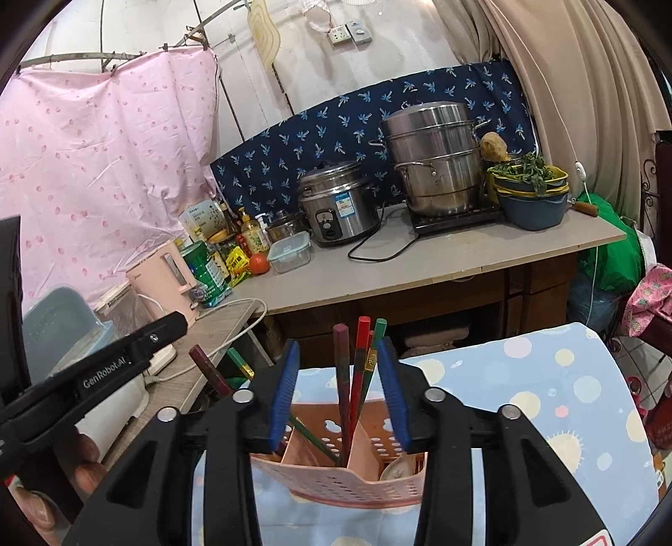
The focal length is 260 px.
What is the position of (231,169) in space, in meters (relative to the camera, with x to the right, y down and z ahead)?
(-0.505, -0.538, 1.083)

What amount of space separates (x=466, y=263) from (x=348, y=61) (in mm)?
1003

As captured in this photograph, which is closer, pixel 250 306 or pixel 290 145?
pixel 250 306

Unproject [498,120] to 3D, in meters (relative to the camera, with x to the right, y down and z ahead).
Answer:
(0.613, -0.619, 0.710)

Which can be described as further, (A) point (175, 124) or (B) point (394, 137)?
(A) point (175, 124)

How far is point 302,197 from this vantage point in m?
0.85

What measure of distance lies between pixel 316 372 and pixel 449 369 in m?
0.23

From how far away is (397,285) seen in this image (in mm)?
558

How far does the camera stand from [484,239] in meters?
0.60

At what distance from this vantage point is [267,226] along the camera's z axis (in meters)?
1.12

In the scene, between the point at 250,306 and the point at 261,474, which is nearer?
the point at 261,474

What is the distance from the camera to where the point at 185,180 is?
36.62 inches

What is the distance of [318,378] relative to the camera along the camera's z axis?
0.44 meters

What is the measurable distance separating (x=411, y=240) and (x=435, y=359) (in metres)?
0.43

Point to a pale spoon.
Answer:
[399, 466]

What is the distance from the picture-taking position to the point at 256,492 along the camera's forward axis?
0.26 metres

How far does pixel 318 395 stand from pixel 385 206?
2.942 feet

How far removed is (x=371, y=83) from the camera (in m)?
0.88
